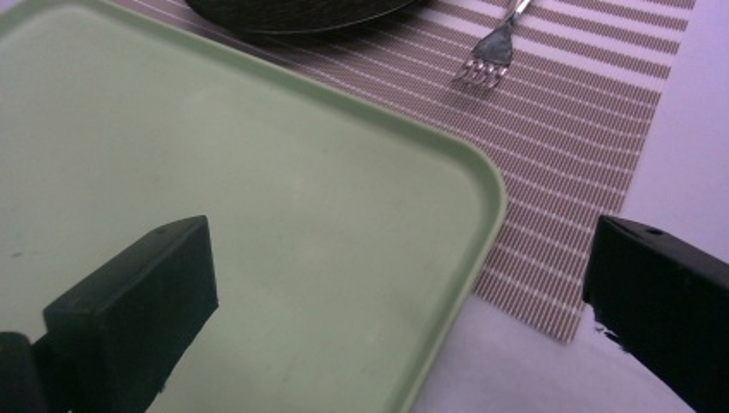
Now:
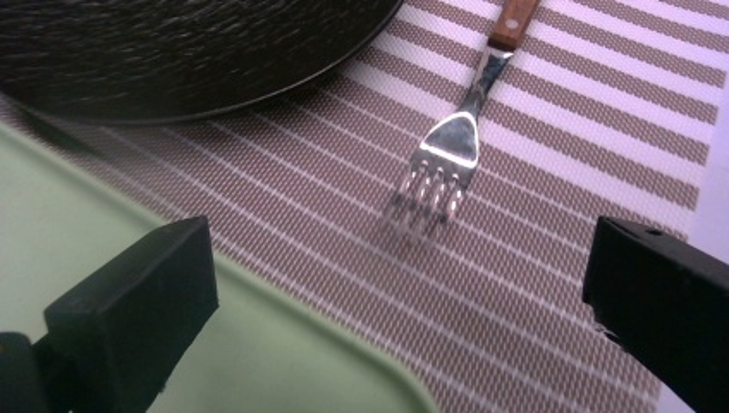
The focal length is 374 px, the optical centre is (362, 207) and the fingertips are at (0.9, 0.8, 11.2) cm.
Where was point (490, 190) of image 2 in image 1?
[521, 74]
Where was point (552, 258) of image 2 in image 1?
[565, 108]
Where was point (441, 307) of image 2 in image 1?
[490, 134]
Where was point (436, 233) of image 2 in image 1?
[485, 97]
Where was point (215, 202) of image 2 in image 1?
[344, 86]
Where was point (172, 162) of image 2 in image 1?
[309, 65]
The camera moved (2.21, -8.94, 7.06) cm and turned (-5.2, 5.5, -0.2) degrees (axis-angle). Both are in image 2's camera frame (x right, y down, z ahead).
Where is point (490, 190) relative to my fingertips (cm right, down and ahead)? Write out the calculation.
Same point in image 1: (521, 74)
Lens distortion: small
With the camera's turn undone = (521, 74) rotated by (5.2, -5.5, 0.2) degrees = (486, 40)
Shift in y = 40 - 190 = -150 px
Pixels from centre = 40 - 207 = -167 px
Depth = (focal length × move down - pixels from centre × move ahead) / shift = (374 × (-8.94) - (-167) × 7.06) / (-150) = (-3343.56 - (-1179.02)) / (-150) = -2164.54 / (-150) = 14.4 cm
Right of the camera = (x - centre x) × depth / focal length = (490 - 362) × 14.4 / 374 = 4.9 cm
Down from the camera = (y - centre y) × depth / focal length = (190 - 207) × 14.4 / 374 = -0.7 cm
Offset = (right, down, depth) - fingertips = (4.9, -0.7, 14.4) - (0.9, 0.8, 11.2) = (4.0, -1.5, 3.2) cm
Would the fingertips close on that exact spot? no
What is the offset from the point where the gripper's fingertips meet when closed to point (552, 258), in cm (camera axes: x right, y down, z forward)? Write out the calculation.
Same point in image 1: (565, 108)
Lens distortion: small
With the camera's turn undone = (565, 108) rotated by (5.2, -5.5, 0.2) degrees = (526, 77)
Shift in y = 77 - 258 = -181 px
Pixels from centre = 77 - 207 = -130 px
Depth = (focal length × move down - pixels from centre × move ahead) / shift = (374 × (-8.94) - (-130) × 7.06) / (-181) = (-3343.56 - (-917.8)) / (-181) = -2425.76 / (-181) = 13.4 cm
Right of the camera = (x - centre x) × depth / focal length = (552 - 362) × 13.4 / 374 = 6.8 cm
Down from the camera = (y - centre y) × depth / focal length = (258 - 207) × 13.4 / 374 = 1.8 cm
Offset = (right, down, depth) - fingertips = (6.8, 1.8, 13.4) - (0.9, 0.8, 11.2) = (5.9, 1.0, 2.2) cm
Would the fingertips close on that exact spot? no
